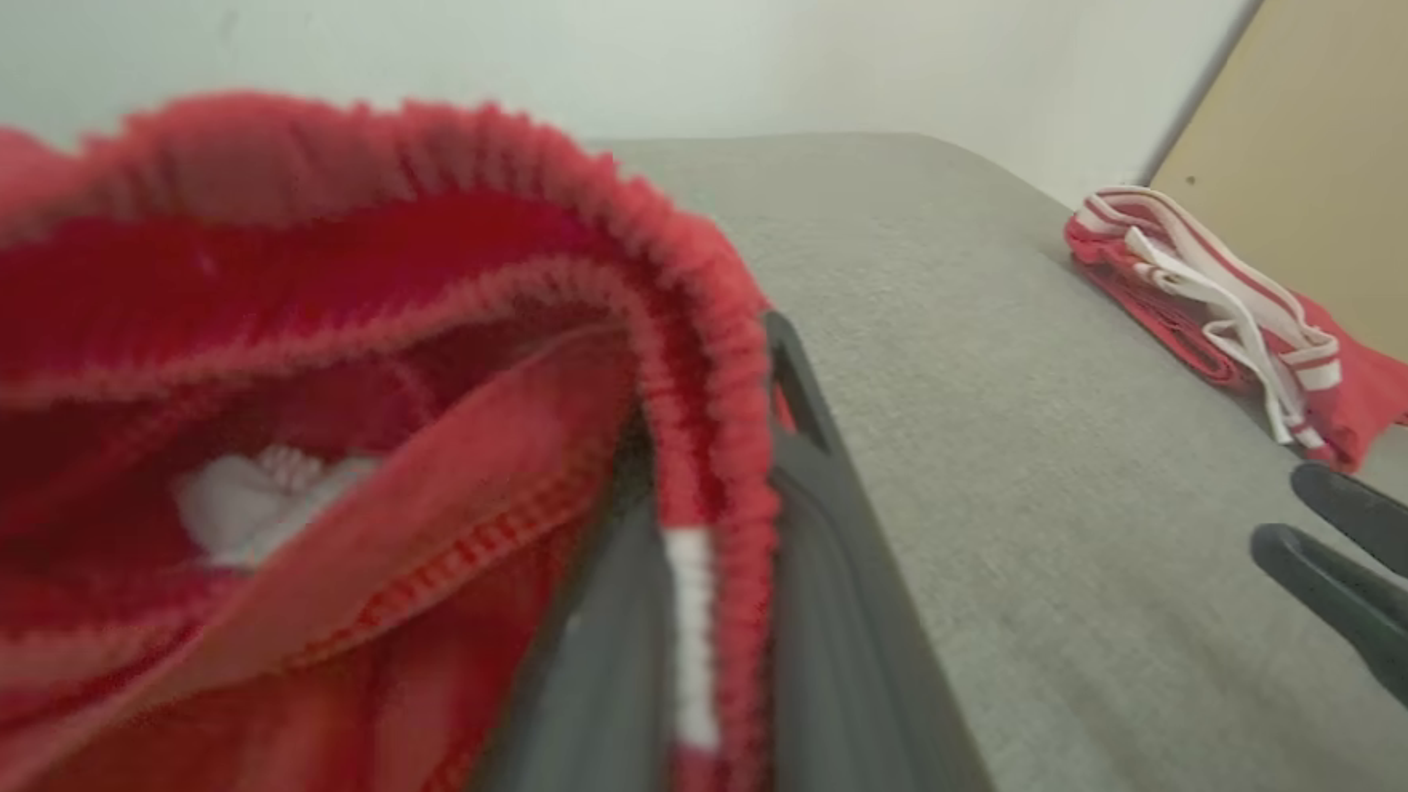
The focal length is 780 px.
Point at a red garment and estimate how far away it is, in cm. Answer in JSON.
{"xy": [1245, 330], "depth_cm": 33.5}
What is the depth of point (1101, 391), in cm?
33.6
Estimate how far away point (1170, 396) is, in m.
0.34
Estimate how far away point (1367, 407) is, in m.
0.32
